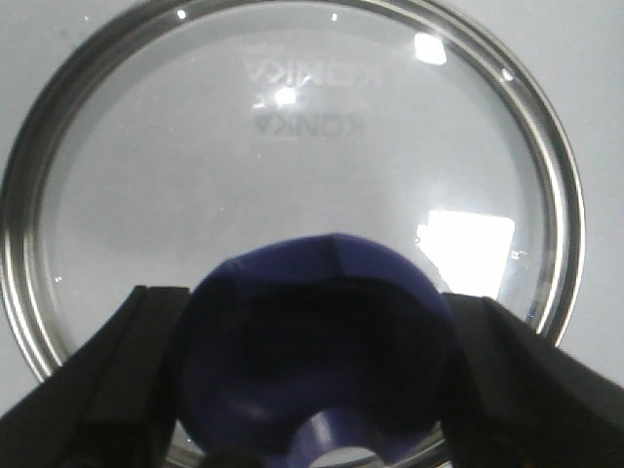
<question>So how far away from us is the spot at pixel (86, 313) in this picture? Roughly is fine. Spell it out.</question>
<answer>Sixteen centimetres</answer>
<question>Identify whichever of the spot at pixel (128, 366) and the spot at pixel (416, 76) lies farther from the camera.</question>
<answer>The spot at pixel (416, 76)</answer>
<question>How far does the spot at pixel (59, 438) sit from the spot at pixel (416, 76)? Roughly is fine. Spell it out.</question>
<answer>Thirteen centimetres</answer>
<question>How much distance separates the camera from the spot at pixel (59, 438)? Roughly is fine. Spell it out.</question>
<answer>Seven centimetres</answer>
